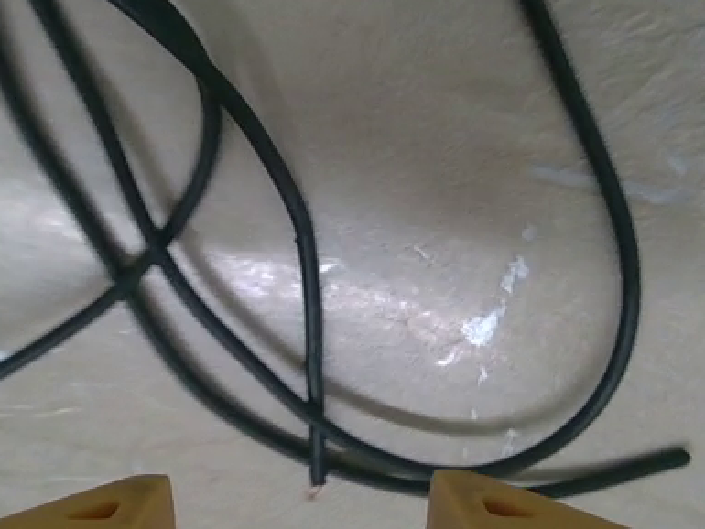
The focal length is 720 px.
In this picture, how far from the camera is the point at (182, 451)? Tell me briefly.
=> Maybe 14.8 cm.
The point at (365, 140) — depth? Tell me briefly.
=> I'd estimate 12.0 cm.
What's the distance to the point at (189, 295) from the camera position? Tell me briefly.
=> The point at (189, 295) sits about 12.8 cm away.
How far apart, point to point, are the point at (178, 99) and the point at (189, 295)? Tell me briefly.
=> Roughly 3.5 cm in a straight line.
